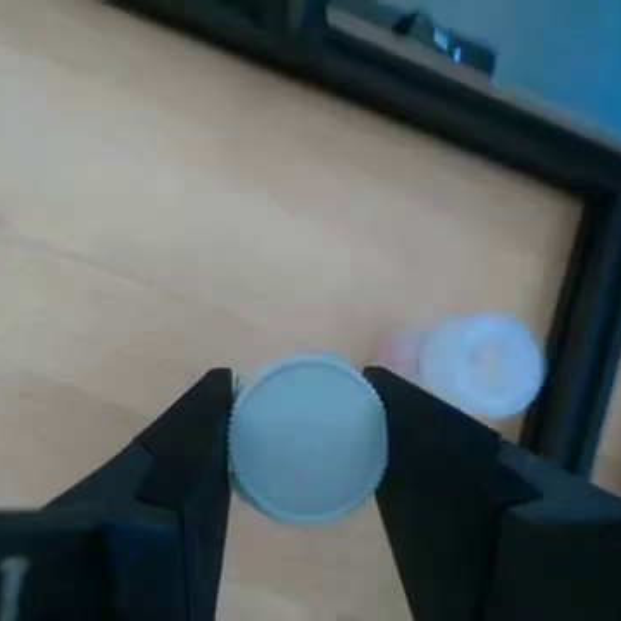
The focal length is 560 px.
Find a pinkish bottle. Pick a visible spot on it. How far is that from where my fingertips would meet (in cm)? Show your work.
Where the fingertips would meet: at (294, 402), depth ≈ 10.9 cm
Pinkish bottle: at (482, 364), depth ≈ 16.3 cm
Ahead = object depth − fingertip depth = 16.3 − 10.9 = 5.4 cm
Right of the fingertips ≈ 6.1 cm
Down from the fingertips ≈ -0.2 cm
Straight-line distance = √(ahead² + right² + down²) = √(5.4² + 6.1² + (-0.2)²) = 8.1 cm
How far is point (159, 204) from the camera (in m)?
0.216
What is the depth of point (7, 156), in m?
0.209
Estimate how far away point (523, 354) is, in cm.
16.4
